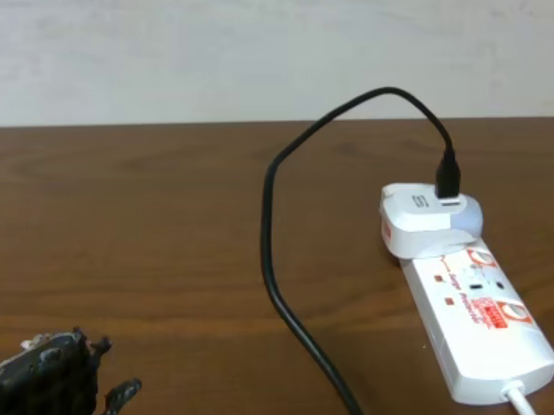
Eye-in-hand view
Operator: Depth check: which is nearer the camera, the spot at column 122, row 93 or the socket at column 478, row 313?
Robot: The socket at column 478, row 313
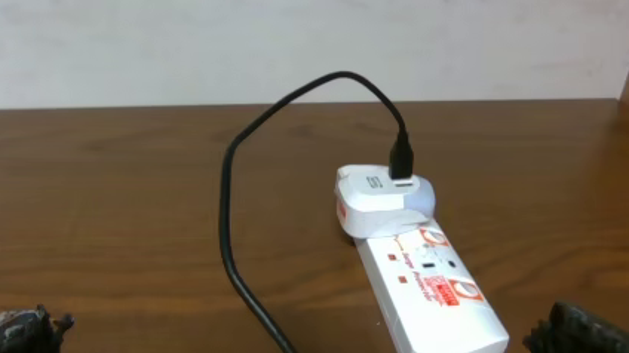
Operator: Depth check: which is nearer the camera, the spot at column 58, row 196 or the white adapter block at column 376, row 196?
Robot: The white adapter block at column 376, row 196
